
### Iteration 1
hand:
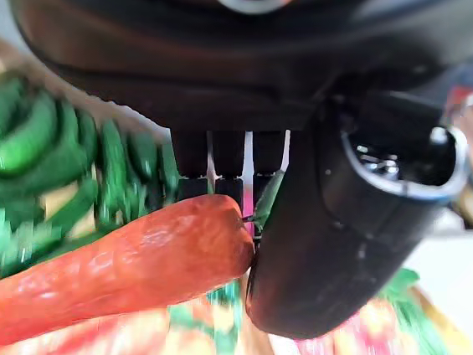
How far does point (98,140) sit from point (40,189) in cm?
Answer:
Around 15.8cm.
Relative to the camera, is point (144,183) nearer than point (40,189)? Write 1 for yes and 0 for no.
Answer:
0

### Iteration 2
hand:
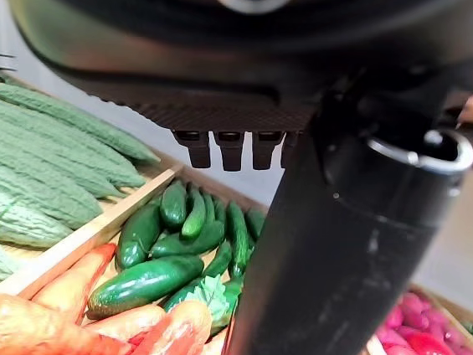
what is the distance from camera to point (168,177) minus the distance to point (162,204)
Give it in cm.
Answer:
Around 12.4cm.
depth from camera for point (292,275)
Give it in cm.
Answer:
Around 6.4cm.

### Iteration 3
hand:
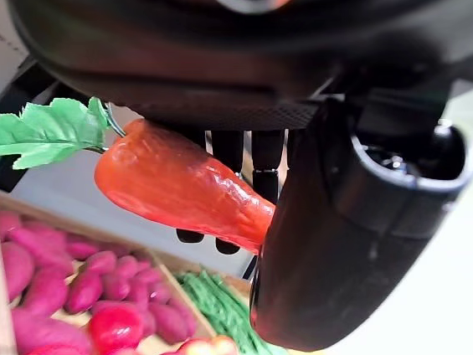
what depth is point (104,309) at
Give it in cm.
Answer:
Around 34.0cm.
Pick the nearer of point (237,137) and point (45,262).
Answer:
Point (237,137).
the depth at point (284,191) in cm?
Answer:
Around 6.6cm.

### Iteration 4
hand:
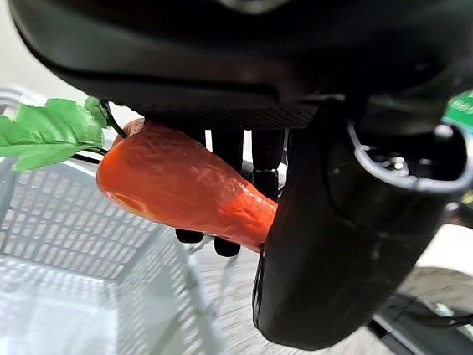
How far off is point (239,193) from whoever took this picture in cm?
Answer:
Around 9.6cm.
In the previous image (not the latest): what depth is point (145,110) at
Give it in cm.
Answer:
Around 8.5cm.
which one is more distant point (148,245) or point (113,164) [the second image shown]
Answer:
Point (113,164).
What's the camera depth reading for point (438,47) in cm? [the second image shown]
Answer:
Around 4.5cm.
